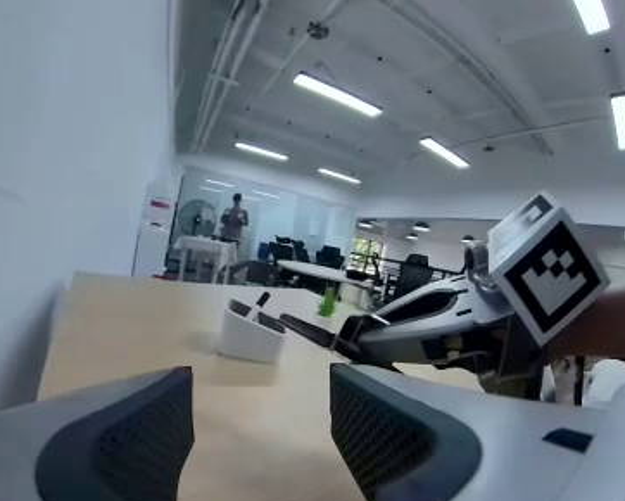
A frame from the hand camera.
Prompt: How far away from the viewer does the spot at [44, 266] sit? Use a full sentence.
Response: The estimated depth of the spot at [44, 266] from the camera is 46.8 centimetres.

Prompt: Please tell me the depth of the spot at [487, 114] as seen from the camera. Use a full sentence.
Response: The range from the camera to the spot at [487, 114] is 368.4 centimetres.

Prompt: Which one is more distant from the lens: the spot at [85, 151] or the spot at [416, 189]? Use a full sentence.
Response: Of the two, the spot at [85, 151] and the spot at [416, 189], the farther is the spot at [416, 189].

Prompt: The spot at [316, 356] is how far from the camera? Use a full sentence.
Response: The spot at [316, 356] has a depth from the camera of 54.1 centimetres.

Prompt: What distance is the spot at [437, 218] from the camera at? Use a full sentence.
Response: The distance from the camera to the spot at [437, 218] is 510.7 centimetres.

